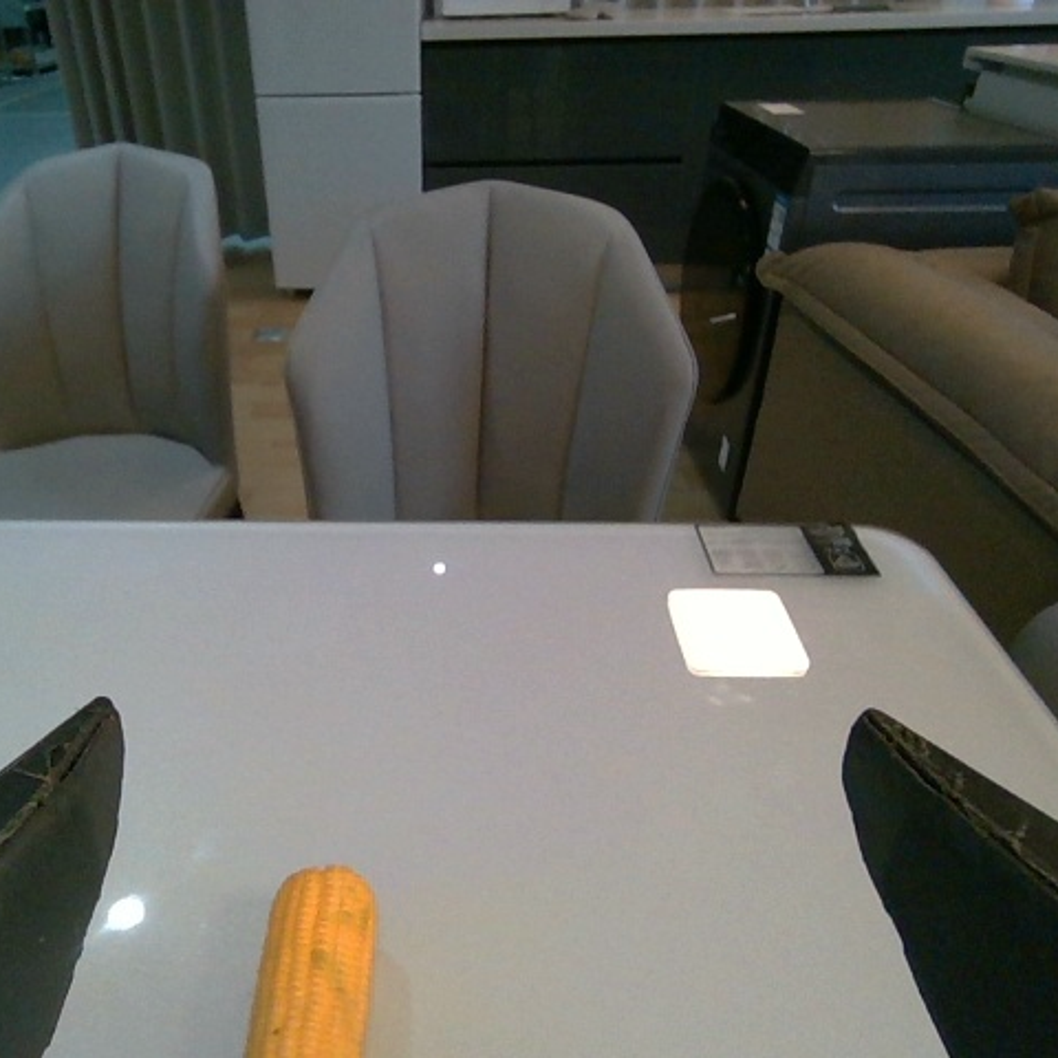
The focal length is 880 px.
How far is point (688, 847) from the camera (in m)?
0.50
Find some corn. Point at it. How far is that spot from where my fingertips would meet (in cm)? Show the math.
Where the fingertips would meet: pixel (479, 736), depth ≈ 10.0 cm
Corn: pixel (316, 964), depth ≈ 37.1 cm
Ahead = object depth − fingertip depth = 37.1 − 10.0 = 27.1 cm
Right of the fingertips ≈ -4.8 cm
Down from the fingertips ≈ 15.8 cm
Straight-line distance = √(ahead² + right² + down²) = √(27.1² + (-4.8)² + 15.8²) = 31.7 cm
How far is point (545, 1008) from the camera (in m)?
0.41
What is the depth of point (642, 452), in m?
0.96
